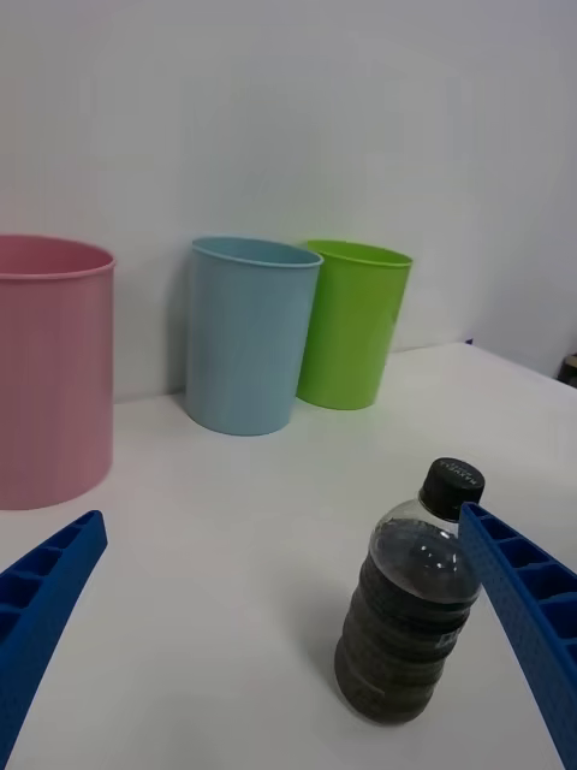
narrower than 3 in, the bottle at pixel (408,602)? Yes
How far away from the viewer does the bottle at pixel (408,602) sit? I'd estimate 263 mm.
